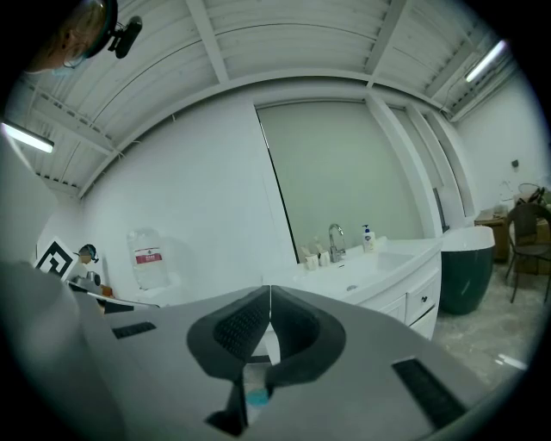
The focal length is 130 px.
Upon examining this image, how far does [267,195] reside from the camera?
0.944 metres

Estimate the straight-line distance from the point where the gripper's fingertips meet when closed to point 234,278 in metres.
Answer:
0.899

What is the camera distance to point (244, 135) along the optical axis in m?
1.025

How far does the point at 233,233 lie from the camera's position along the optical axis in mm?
923

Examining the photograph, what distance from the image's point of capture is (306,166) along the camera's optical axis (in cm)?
112.4

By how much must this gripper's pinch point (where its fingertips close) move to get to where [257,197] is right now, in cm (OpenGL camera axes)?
(-10.1, 23.0, -83.9)

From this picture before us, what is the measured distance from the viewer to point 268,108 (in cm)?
125.1

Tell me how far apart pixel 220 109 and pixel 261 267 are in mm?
1620

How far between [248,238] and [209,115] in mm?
1367

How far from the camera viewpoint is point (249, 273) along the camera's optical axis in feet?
2.900

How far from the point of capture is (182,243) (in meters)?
0.936

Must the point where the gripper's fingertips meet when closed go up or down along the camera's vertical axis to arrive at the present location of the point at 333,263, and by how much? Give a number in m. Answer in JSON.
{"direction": "down", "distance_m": 0.220}

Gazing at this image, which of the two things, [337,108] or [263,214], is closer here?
[263,214]

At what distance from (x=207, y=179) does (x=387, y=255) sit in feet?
4.687

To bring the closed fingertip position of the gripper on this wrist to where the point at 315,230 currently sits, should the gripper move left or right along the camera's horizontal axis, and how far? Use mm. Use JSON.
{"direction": "right", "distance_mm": 363}

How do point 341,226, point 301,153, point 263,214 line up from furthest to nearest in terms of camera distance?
point 301,153
point 341,226
point 263,214

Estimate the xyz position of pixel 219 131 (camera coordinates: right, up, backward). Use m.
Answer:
(-0.501, 0.864, -1.048)

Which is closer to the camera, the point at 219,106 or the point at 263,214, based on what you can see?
the point at 263,214

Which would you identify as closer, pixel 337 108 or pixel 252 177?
pixel 252 177

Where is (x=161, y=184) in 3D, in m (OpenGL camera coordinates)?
(-1.073, 0.358, -1.009)

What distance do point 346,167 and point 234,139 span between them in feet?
3.534

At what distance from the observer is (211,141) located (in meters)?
1.036

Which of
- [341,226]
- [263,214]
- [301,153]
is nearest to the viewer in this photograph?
[263,214]

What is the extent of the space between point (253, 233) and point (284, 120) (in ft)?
4.167

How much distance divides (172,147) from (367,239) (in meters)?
1.964

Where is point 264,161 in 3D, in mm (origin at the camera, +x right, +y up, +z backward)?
(-62, 480, -979)

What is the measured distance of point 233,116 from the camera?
1.067 meters
